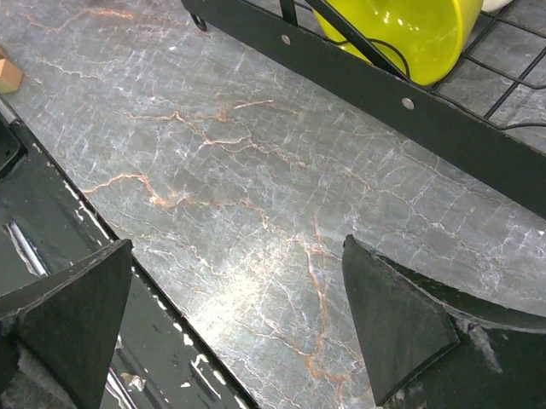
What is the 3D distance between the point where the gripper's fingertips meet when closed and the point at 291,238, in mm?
118

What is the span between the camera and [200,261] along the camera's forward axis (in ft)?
0.894

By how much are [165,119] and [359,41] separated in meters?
0.188

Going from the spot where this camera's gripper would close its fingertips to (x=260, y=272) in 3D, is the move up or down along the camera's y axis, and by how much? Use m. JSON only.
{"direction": "down", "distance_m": 0.030}

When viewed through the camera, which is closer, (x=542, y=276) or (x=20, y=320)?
(x=20, y=320)

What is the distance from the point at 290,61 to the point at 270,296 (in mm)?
170

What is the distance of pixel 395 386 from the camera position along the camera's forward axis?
101mm

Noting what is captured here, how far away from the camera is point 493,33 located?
11.15 inches

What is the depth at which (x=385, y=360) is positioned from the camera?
10.8 centimetres

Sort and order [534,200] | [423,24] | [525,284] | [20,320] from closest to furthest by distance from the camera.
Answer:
[20,320] < [534,200] < [525,284] < [423,24]

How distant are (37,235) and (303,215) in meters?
0.239

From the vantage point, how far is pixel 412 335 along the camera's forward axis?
3.59 inches

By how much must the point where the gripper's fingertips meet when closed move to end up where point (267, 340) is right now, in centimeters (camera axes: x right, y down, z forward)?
(1.1, 7.2, 9.4)

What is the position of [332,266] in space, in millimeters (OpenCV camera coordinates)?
(39, 41, 250)

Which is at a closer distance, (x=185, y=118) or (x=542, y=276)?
(x=542, y=276)

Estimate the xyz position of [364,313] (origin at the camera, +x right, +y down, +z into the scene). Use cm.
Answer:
(3.0, 3.6, 12.4)

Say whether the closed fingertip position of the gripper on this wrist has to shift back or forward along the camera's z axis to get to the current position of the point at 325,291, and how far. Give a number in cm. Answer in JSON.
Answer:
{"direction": "forward", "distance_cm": 9.7}

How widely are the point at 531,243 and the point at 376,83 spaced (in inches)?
5.18

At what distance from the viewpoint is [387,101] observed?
22.5 cm

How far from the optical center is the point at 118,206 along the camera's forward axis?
307 mm

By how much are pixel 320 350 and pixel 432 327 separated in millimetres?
165

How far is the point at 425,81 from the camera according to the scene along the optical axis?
24.8 centimetres

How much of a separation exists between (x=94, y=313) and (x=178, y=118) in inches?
9.82

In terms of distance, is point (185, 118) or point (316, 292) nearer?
point (316, 292)

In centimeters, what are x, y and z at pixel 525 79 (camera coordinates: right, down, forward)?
(17.1, -8.5, 26.6)

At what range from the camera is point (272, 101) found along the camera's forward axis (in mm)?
307

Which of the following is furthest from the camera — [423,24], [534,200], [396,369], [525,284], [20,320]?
[423,24]
